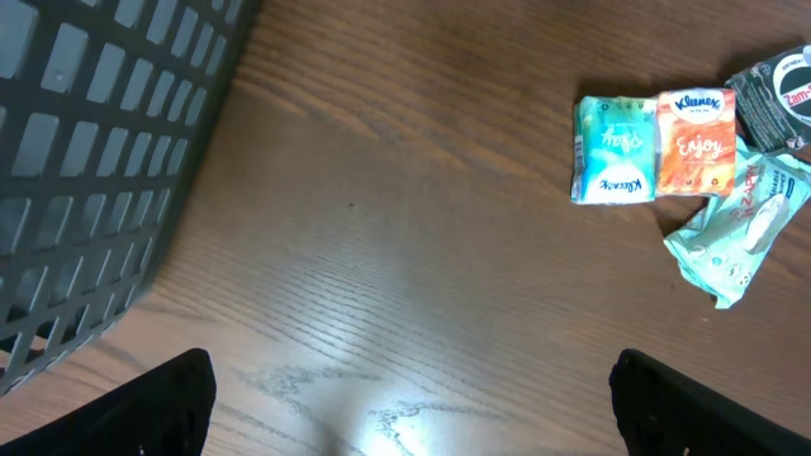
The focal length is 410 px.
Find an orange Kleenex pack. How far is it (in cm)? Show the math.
Pixel: (697, 109)
Edge pixels: (696, 89), (696, 194)
Span in pixels = 194 - 89 = 105 px
True span ≈ 7.3 cm
Distance = focal length · true span / span in pixels = 410 · 7.3 / 105 = 28.5 cm
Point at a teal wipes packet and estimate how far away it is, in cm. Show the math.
Pixel: (719, 247)
Edge pixels: (693, 282), (779, 154)
Span in pixels = √((779 - 693)² + (282 - 154)²) = 154 px
True span ≈ 10.7 cm
Distance = focal length · true span / span in pixels = 410 · 10.7 / 154 = 28.5 cm
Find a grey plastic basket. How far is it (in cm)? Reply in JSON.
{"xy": [117, 67], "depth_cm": 18.3}
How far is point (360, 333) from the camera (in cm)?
33.5
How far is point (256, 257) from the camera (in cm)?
33.2
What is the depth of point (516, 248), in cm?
32.4
